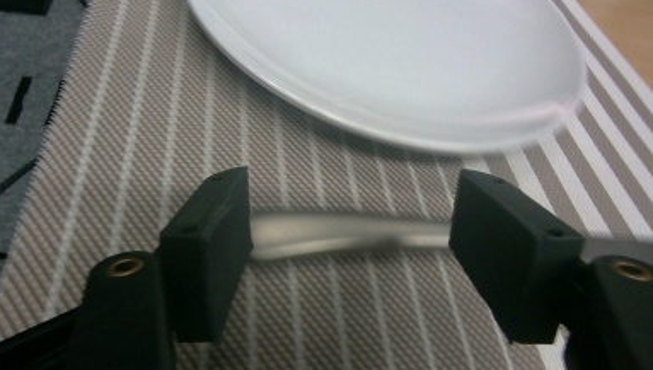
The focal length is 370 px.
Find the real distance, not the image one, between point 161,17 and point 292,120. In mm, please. ~79 mm.
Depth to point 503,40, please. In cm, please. ~20.7 cm.
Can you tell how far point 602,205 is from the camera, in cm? ~16.1 cm.
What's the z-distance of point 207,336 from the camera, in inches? ~2.7 in.
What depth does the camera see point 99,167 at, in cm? ~11.6 cm.
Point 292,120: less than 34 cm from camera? Yes.
